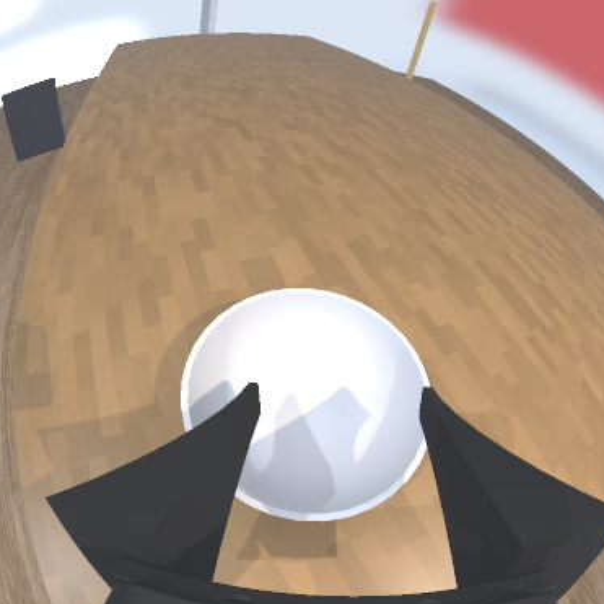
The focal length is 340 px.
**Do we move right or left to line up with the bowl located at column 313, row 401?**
left

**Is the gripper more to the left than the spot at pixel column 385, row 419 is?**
yes

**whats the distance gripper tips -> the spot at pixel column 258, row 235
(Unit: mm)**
approx. 153 mm

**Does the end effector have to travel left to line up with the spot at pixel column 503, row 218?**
no

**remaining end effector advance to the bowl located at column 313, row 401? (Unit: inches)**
approx. 1.0 in

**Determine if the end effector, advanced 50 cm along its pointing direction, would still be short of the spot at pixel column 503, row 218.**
no

